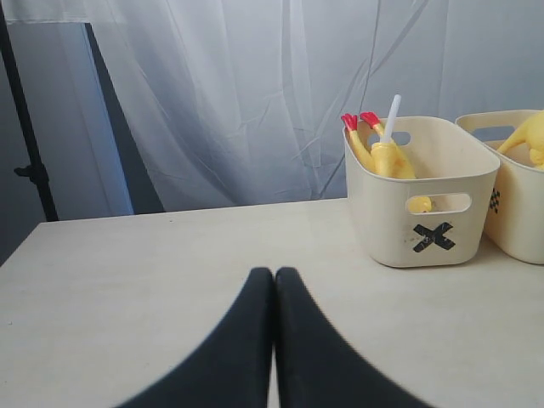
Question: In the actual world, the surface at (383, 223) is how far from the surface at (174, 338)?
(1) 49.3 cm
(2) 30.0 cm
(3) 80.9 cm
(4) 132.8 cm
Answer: 2

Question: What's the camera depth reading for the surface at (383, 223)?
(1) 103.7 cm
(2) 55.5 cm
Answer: 2

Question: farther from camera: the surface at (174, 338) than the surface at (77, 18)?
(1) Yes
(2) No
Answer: 2

